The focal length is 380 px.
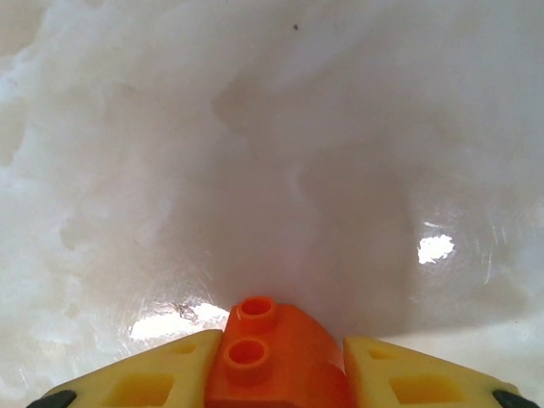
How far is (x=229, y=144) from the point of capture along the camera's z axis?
0.087 m

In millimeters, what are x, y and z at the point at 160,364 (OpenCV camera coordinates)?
(-22, 31, 73)

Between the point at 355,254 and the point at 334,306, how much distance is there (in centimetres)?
1.6

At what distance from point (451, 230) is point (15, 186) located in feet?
0.354

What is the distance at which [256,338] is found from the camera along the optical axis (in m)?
0.080

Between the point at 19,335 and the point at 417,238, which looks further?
the point at 19,335

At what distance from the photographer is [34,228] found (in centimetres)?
10.0

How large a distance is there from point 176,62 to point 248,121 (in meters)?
0.020

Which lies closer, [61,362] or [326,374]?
[326,374]

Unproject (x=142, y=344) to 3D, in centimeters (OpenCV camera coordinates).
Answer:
(-3.7, 4.0, 10.9)

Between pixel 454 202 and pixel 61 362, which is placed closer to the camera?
pixel 454 202

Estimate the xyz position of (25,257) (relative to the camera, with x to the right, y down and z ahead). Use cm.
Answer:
(-6.7, 1.5, 10.4)

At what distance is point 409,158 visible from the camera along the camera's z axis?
83 mm

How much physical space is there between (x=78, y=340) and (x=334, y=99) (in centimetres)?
9.9

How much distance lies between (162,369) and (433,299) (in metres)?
0.066

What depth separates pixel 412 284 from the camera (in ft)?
0.305

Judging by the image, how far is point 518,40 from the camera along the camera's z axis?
73mm

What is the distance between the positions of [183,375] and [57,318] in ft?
0.201

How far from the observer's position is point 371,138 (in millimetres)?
83

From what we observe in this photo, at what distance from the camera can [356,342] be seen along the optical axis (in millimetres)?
83

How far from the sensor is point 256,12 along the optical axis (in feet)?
0.252
